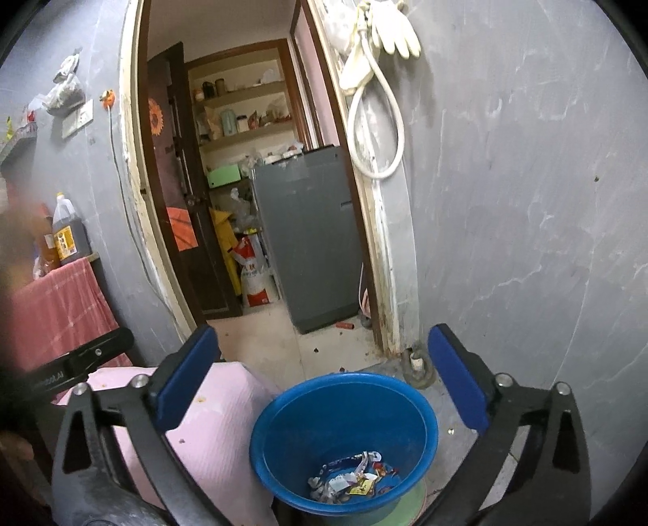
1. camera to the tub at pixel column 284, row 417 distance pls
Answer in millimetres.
353 mm
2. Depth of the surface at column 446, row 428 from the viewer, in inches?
21.9 in
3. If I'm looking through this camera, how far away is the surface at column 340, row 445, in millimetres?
422 mm
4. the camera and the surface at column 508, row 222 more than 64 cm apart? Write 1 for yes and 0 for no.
0
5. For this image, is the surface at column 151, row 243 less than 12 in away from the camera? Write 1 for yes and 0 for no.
0
